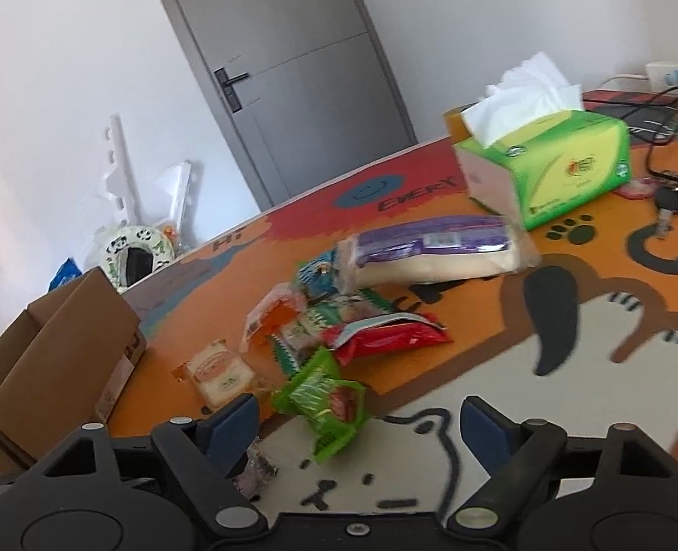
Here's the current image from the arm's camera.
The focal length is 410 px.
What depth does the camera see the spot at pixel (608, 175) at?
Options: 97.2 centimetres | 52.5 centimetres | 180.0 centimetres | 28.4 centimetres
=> 28.4 centimetres
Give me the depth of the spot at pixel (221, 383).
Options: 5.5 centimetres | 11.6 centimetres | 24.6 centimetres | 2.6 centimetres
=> 24.6 centimetres
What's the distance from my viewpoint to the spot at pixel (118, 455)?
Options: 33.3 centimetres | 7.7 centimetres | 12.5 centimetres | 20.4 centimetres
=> 7.7 centimetres
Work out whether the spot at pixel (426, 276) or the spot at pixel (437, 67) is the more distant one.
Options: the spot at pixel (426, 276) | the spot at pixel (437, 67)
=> the spot at pixel (437, 67)
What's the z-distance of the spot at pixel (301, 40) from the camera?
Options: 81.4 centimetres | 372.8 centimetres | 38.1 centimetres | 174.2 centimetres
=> 174.2 centimetres
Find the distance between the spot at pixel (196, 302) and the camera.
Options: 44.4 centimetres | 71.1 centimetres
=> 44.4 centimetres
